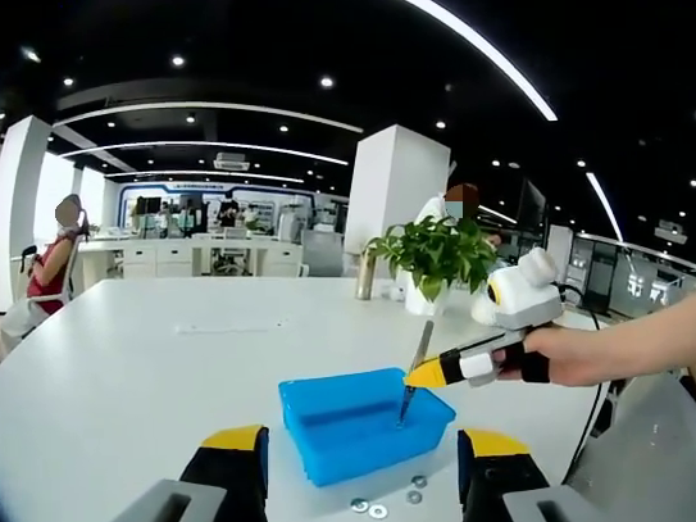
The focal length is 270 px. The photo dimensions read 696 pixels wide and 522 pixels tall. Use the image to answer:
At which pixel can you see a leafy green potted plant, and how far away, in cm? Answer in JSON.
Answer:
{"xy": [433, 255], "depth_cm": 67.6}

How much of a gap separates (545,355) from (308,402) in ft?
0.871

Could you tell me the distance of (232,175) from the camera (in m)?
4.903

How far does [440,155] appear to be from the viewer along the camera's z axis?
346.2 cm

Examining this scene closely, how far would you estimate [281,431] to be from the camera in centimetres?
25.7

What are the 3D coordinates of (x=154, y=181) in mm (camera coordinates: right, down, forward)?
(-4036, -1817, 4422)

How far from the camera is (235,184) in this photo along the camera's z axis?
4935 millimetres

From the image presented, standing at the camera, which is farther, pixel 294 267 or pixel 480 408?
pixel 294 267

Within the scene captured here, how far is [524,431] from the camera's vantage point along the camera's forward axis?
0.257m

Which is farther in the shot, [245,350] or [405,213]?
[405,213]

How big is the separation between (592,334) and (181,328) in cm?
68.0

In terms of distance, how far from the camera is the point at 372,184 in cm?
351.6

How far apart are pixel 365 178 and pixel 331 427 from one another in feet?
12.006

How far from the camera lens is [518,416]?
295 millimetres

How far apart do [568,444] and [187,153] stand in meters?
5.898

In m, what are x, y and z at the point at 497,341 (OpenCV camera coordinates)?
(0.143, 0.074, 0.220)

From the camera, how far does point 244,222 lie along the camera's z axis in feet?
15.718

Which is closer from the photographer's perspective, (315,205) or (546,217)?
(546,217)
